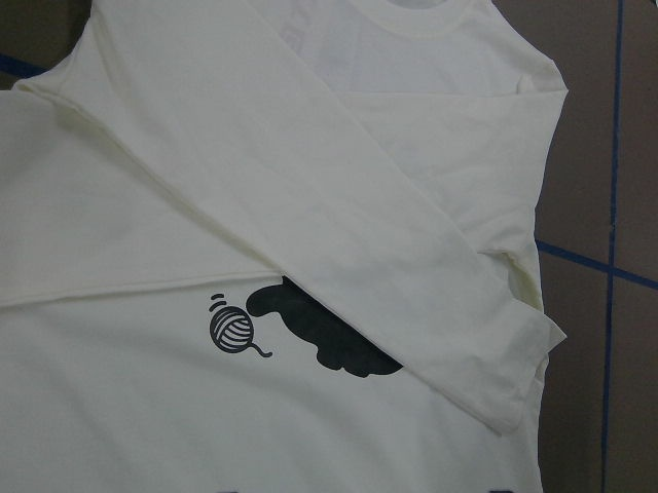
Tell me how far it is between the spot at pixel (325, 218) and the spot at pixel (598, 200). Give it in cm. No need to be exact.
approx. 37cm
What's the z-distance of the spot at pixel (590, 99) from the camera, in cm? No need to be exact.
approx. 57cm
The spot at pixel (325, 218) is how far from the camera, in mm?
approx. 364mm
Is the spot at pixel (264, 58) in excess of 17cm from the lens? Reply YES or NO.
YES
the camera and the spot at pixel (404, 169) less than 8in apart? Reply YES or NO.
NO
